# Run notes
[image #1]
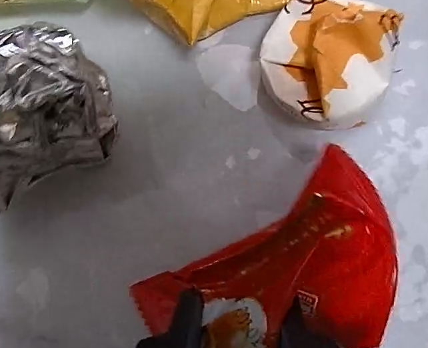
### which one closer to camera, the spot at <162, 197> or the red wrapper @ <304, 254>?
the red wrapper @ <304, 254>

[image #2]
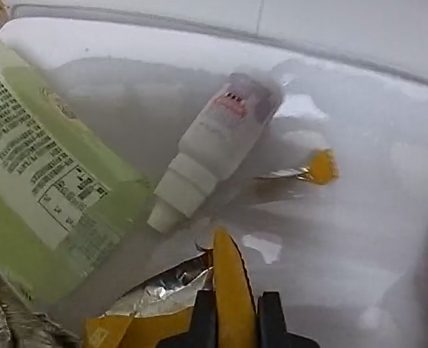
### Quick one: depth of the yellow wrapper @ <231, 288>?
approx. 113 mm

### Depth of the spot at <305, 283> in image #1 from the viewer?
approx. 107 mm

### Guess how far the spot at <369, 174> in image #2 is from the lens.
approx. 169 mm

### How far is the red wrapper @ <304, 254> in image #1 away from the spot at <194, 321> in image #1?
approx. 34 mm

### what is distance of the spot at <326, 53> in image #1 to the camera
approx. 142 mm

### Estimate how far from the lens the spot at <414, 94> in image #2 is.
approx. 183 mm

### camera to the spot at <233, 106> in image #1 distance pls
approx. 168 mm

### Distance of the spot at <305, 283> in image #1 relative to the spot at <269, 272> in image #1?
approx. 10 mm

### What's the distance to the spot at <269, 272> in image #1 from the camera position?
approx. 109 mm

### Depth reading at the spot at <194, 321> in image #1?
approx. 100 mm

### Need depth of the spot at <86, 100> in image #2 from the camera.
approx. 180 mm

